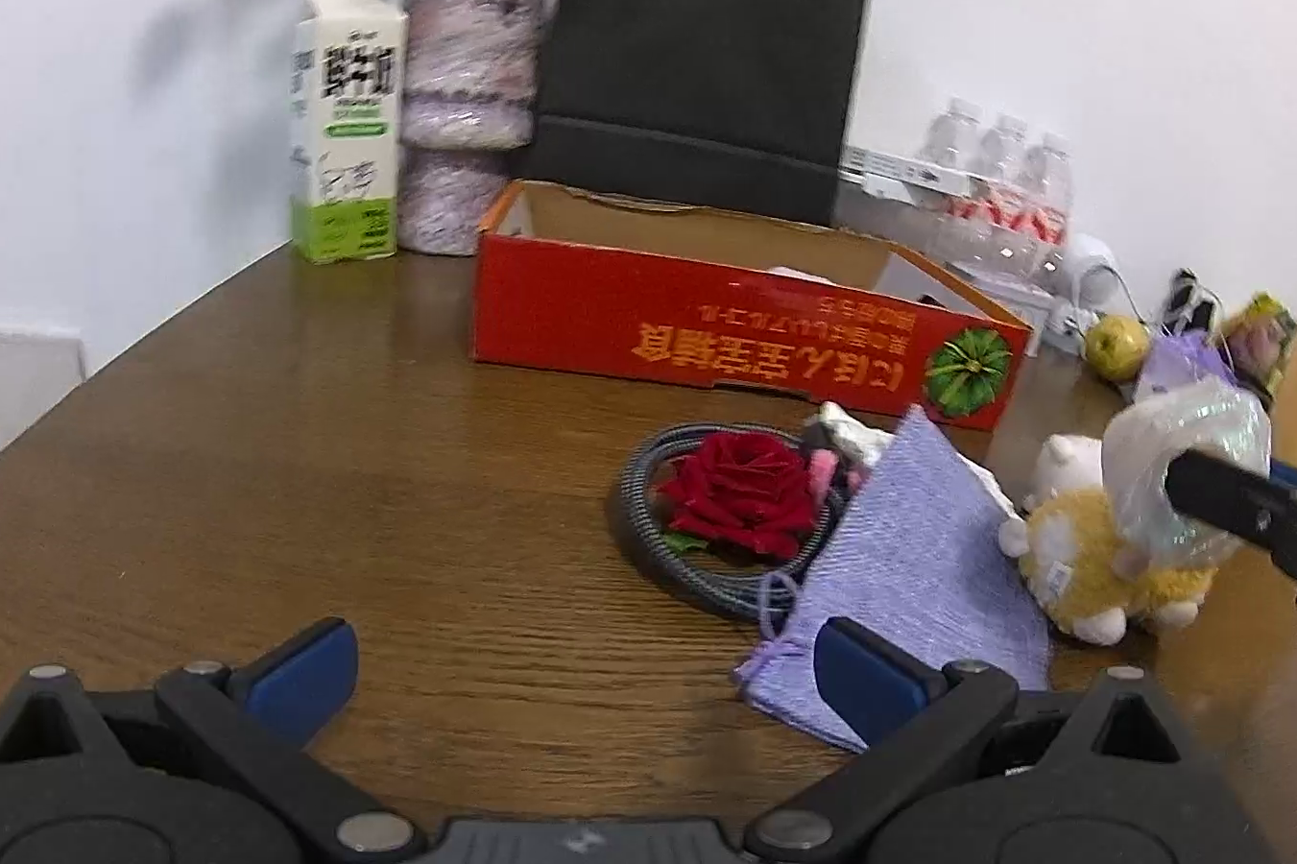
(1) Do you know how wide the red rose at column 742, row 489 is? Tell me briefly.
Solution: Probably around 2.0 in.
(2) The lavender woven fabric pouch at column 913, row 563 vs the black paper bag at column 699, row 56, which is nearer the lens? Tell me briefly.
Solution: Pretty sure it's the lavender woven fabric pouch.
